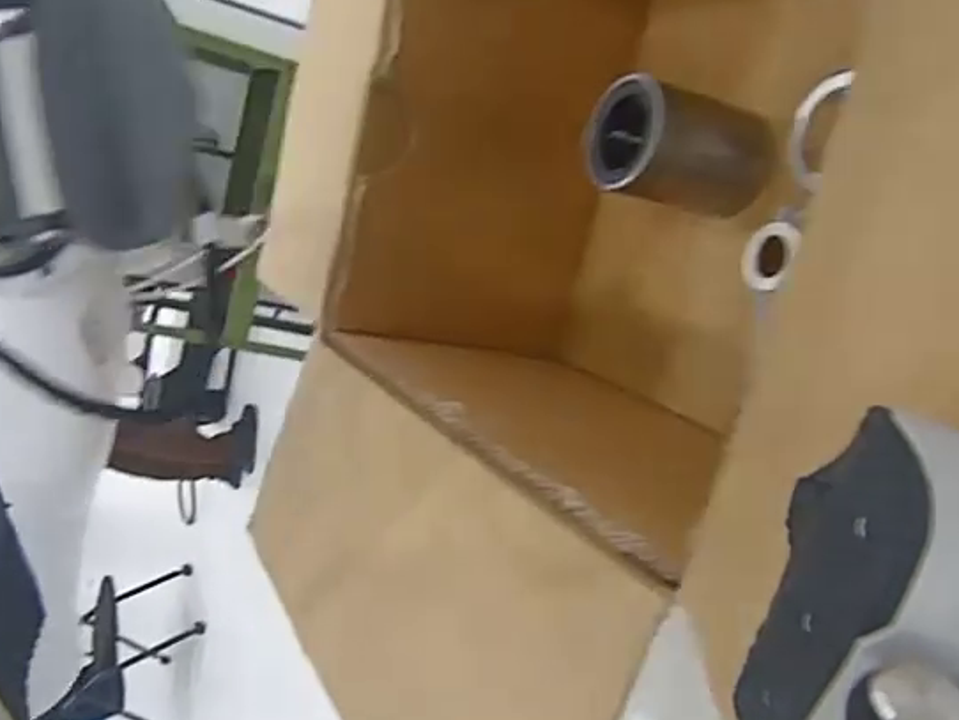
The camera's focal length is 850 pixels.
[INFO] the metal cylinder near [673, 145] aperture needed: 5.0 centimetres
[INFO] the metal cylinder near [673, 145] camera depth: 36.3 centimetres
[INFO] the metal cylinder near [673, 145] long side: 9.0 centimetres
